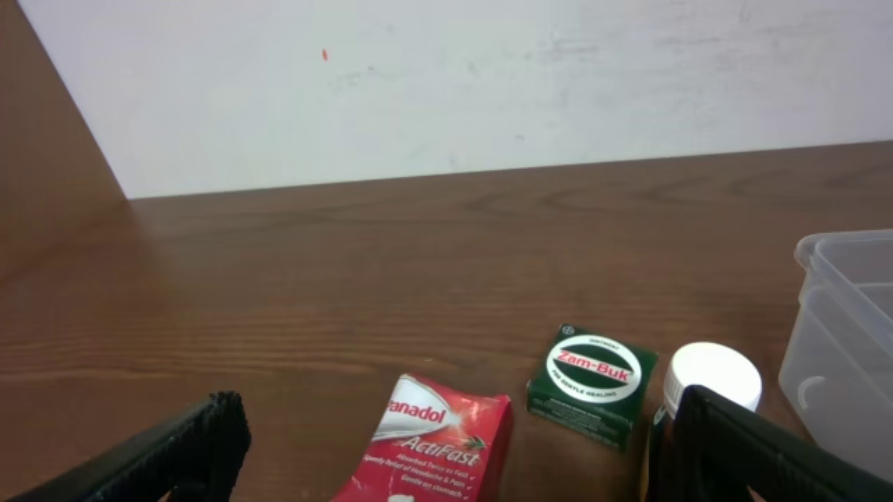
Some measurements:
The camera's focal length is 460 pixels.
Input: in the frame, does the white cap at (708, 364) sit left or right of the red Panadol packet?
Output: right
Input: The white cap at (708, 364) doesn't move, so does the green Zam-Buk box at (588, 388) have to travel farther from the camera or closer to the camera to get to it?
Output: closer
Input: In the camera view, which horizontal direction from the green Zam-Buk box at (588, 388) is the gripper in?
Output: left
